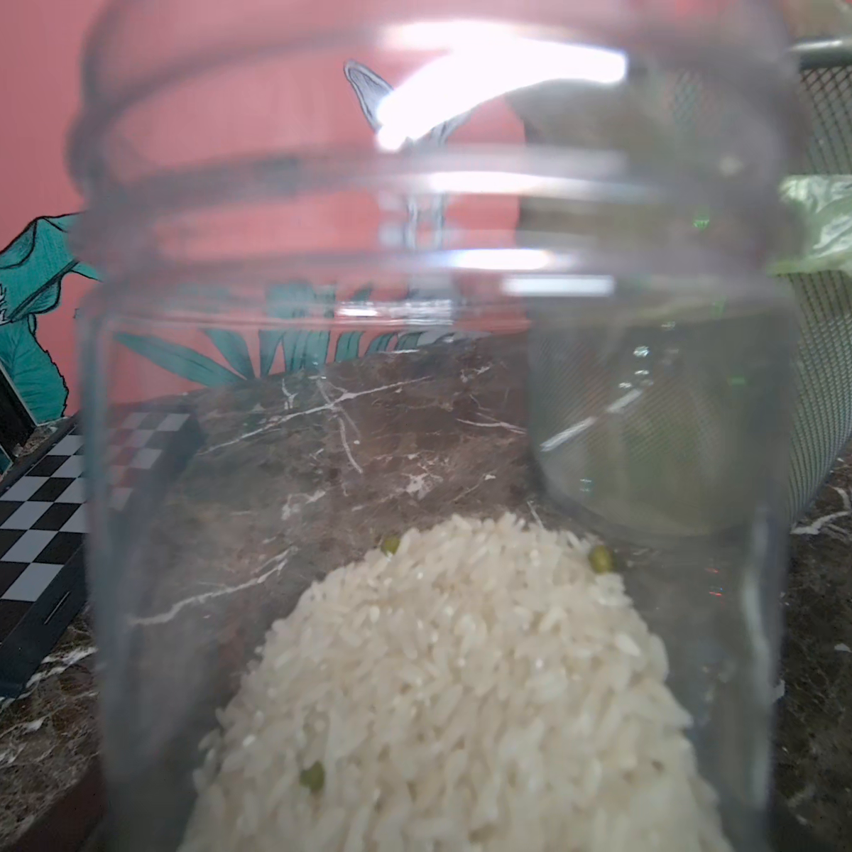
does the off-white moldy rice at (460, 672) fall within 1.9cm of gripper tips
no
